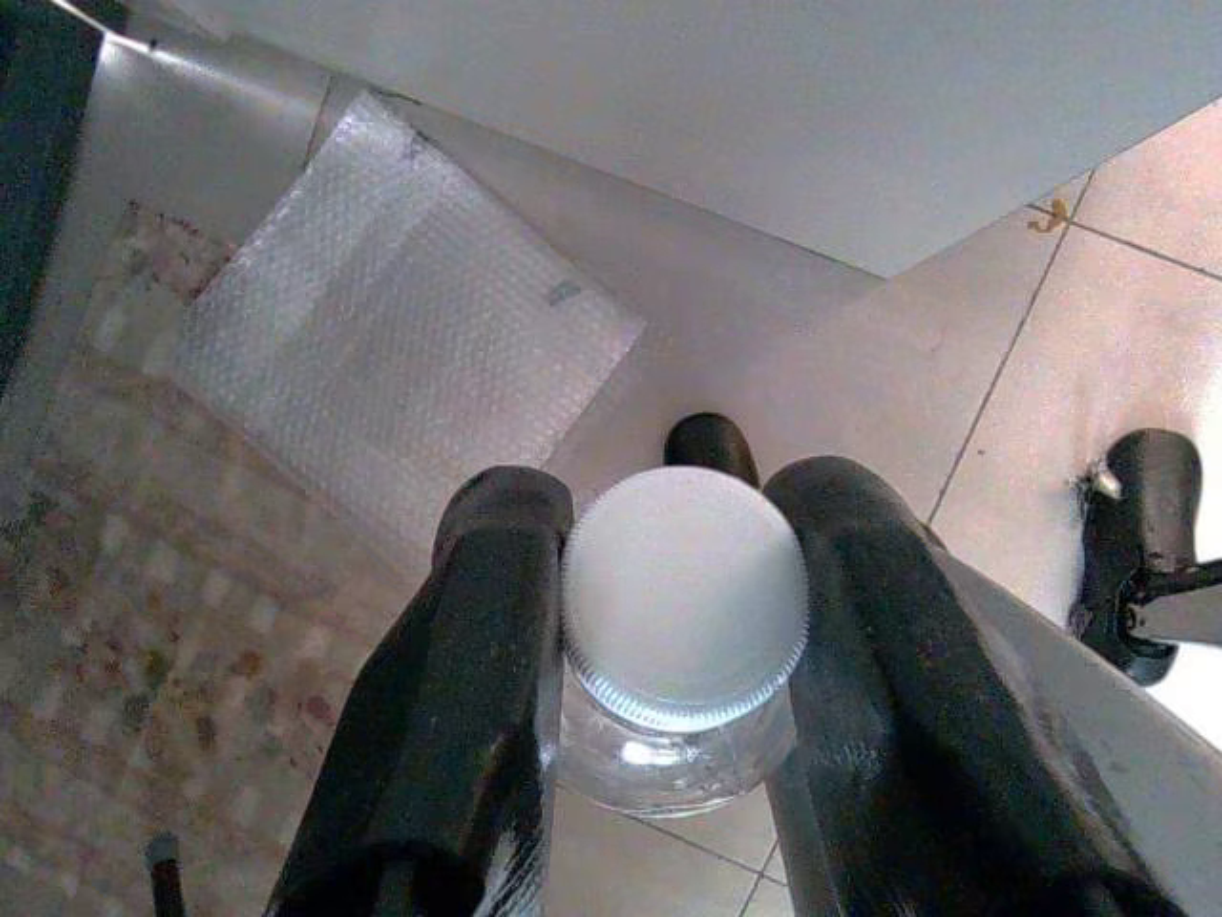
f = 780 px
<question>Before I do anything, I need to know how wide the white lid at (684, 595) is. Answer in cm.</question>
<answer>roughly 2.5 cm</answer>
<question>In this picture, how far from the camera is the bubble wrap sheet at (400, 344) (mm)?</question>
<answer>It's roughly 634 mm from the lens.</answer>
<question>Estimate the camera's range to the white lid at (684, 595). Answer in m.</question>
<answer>0.081 m, roughly.</answer>
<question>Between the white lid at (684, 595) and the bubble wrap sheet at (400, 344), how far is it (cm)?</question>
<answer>Around 59.3 cm.</answer>
